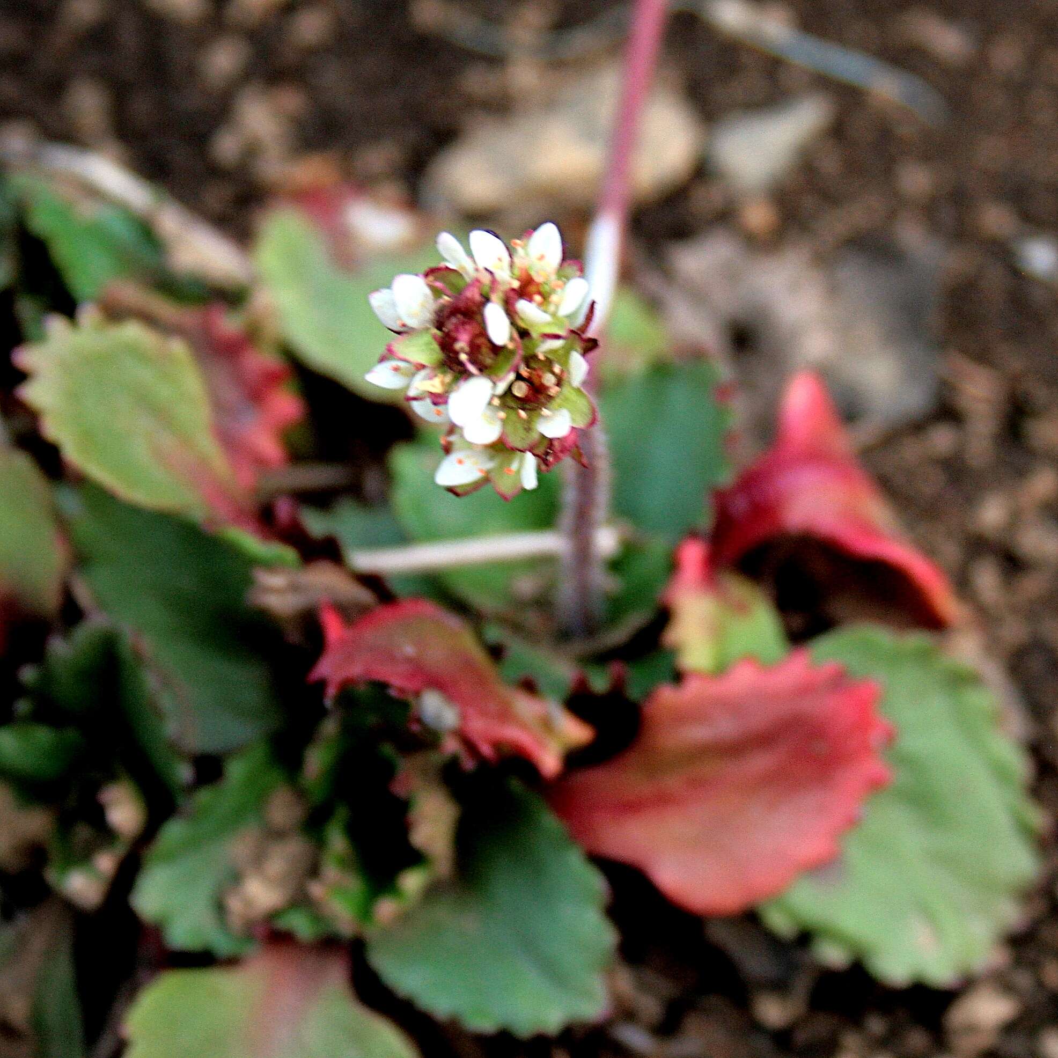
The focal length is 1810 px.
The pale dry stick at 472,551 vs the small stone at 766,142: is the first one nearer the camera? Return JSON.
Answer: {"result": true}
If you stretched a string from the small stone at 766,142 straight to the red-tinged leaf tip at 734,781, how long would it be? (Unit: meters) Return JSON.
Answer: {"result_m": 0.079}
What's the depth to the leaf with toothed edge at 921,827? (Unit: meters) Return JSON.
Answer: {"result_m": 0.136}
